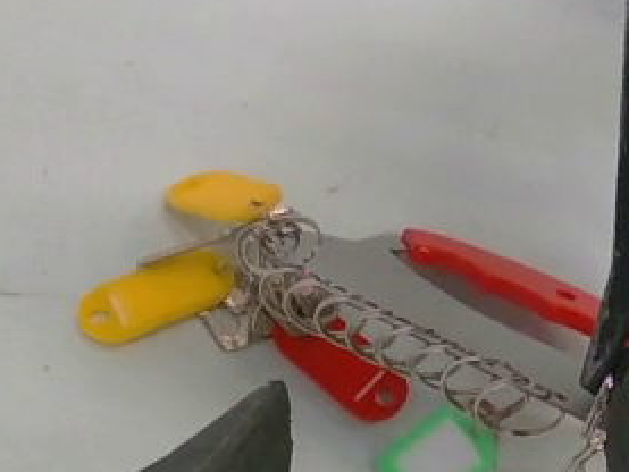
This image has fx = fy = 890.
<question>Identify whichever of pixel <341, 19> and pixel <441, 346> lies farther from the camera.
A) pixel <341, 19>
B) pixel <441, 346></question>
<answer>A) pixel <341, 19></answer>
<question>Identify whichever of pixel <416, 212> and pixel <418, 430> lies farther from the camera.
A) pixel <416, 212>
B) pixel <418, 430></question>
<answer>A) pixel <416, 212></answer>
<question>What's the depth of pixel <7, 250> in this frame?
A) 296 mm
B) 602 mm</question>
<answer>A) 296 mm</answer>
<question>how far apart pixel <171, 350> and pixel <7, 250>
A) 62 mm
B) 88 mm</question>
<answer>A) 62 mm</answer>
